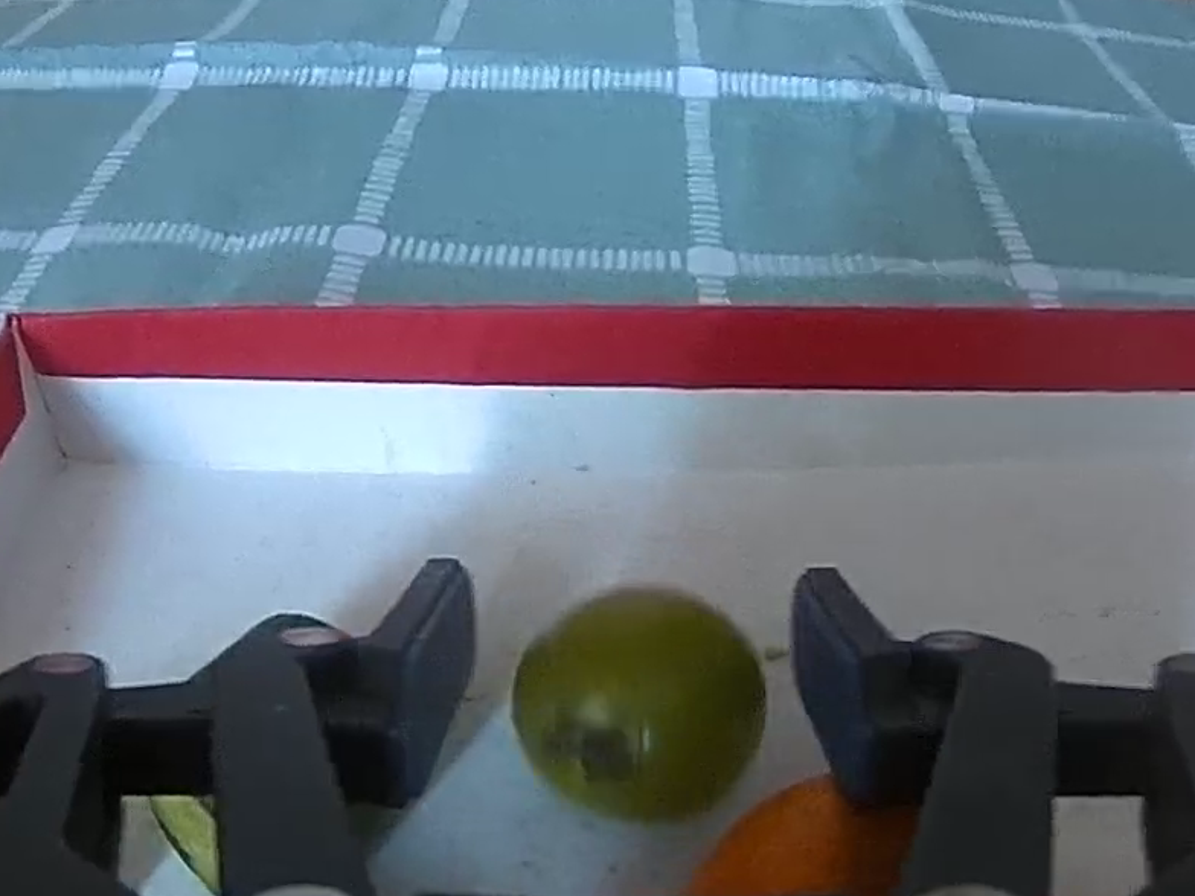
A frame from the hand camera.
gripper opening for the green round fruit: 0.035 m
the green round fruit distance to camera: 0.142 m
